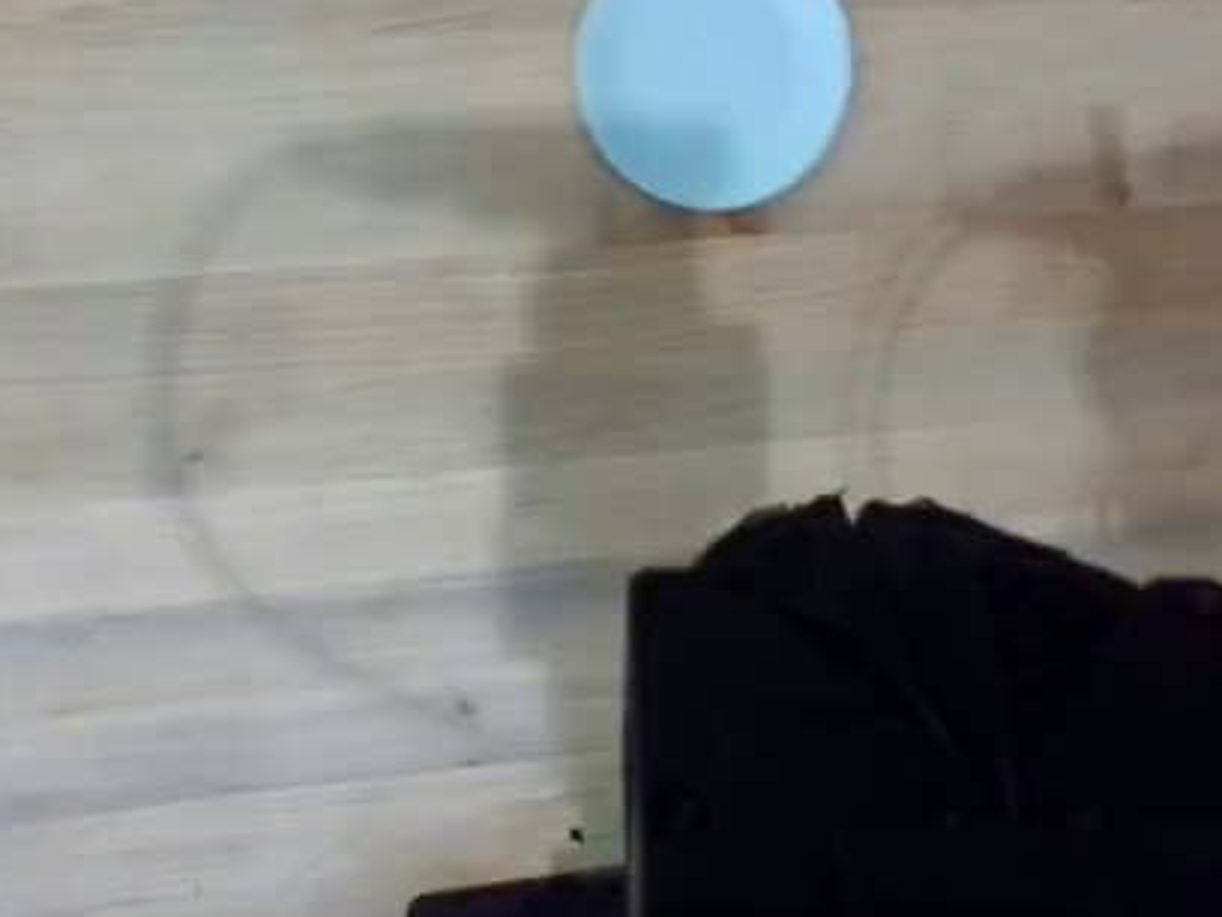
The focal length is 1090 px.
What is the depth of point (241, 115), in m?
0.444
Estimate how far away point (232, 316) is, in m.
0.456
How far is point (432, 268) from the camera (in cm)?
46.1
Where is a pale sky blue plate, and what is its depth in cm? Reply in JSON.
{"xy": [714, 31], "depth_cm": 45.3}
